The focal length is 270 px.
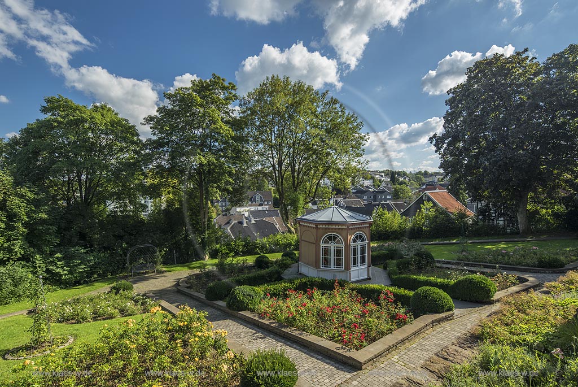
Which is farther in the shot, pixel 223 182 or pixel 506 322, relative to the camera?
pixel 223 182

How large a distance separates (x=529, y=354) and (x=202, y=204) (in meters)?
20.0

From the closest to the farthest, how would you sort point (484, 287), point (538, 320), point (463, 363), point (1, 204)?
1. point (463, 363)
2. point (538, 320)
3. point (484, 287)
4. point (1, 204)

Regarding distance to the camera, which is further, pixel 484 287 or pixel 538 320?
pixel 484 287

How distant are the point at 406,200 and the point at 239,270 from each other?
61168 mm

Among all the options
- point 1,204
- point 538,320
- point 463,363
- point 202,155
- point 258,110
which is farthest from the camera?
point 258,110

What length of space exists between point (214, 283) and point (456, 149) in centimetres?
2405

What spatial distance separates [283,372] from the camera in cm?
500

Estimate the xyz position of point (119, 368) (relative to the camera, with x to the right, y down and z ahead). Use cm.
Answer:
(-321, 332, 521)

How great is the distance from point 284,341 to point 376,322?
261cm

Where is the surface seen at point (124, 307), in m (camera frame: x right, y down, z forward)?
(-6.19, 4.29, 10.33)

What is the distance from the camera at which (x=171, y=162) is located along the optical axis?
18828 millimetres

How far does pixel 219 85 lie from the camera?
20.8 metres

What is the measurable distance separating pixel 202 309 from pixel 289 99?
1716cm

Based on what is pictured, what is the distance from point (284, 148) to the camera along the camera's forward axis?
2447 centimetres

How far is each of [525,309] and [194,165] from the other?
60.9 feet

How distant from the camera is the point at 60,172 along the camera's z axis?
51.3 feet

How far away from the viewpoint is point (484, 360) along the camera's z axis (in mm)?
5266

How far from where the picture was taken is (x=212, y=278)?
1482 cm

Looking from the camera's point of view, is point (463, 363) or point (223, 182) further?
point (223, 182)

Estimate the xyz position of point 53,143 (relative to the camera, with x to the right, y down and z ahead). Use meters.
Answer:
(-13.39, -2.86, 15.63)

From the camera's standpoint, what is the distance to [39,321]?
6.83 metres

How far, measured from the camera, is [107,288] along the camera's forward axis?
47.6ft
